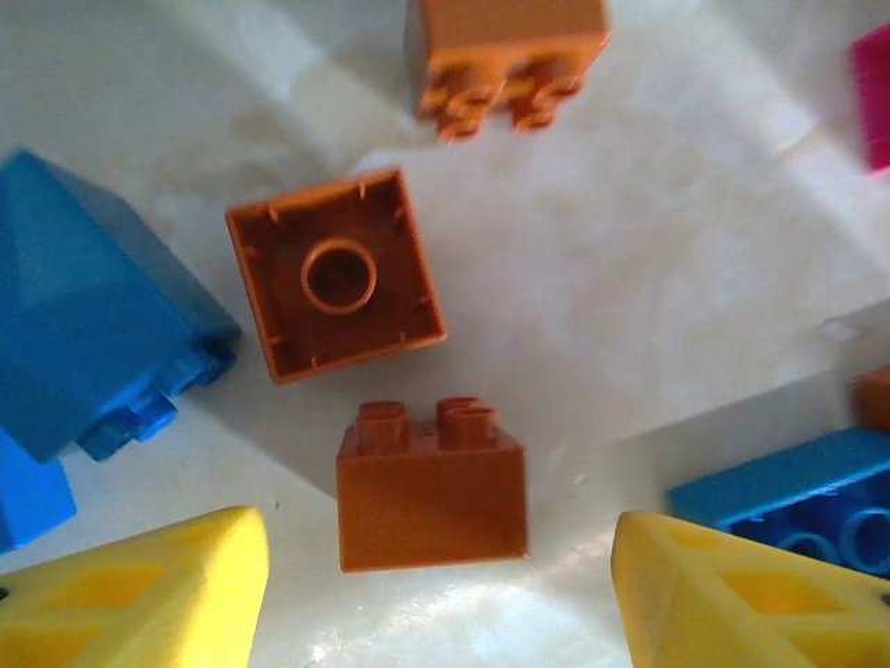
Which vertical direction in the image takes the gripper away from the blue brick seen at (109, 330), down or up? down
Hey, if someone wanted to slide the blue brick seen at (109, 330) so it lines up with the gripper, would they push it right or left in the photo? right
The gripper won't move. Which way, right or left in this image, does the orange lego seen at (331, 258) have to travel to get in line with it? right
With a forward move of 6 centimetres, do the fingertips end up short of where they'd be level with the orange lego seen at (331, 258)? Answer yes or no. no
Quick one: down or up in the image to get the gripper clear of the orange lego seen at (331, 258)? down
